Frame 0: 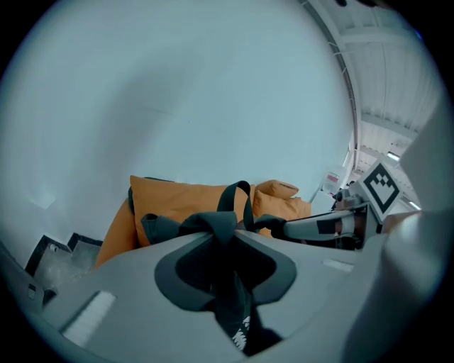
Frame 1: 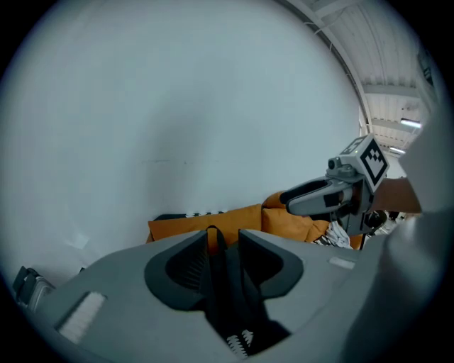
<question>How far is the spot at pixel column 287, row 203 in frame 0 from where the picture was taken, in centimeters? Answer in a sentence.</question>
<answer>In camera coordinates, the spot at pixel column 287, row 203 in frame 0 has a depth of 70.0 centimetres.</answer>
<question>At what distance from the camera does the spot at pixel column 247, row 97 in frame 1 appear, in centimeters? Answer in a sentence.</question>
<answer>The distance from the camera to the spot at pixel column 247, row 97 in frame 1 is 48.7 centimetres.</answer>
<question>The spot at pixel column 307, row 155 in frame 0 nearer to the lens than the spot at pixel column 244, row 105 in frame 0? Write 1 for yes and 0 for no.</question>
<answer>0</answer>
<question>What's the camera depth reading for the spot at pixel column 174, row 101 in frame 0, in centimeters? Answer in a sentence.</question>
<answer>The scene depth at the spot at pixel column 174, row 101 in frame 0 is 36.1 centimetres.</answer>
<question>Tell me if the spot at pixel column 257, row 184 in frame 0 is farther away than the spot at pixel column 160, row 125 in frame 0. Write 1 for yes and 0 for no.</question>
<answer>1</answer>
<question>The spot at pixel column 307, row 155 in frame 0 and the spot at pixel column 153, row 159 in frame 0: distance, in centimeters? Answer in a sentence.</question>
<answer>A string stretched from the spot at pixel column 307, row 155 in frame 0 to the spot at pixel column 153, row 159 in frame 0 would measure 124.5 centimetres.</answer>
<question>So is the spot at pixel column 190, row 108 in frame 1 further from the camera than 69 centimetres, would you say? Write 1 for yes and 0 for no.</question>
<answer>0</answer>
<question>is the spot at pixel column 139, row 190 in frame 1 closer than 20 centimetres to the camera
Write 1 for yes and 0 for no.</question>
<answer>0</answer>
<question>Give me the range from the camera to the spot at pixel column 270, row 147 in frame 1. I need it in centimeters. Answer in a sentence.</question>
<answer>The spot at pixel column 270, row 147 in frame 1 is at a depth of 61.9 centimetres.</answer>
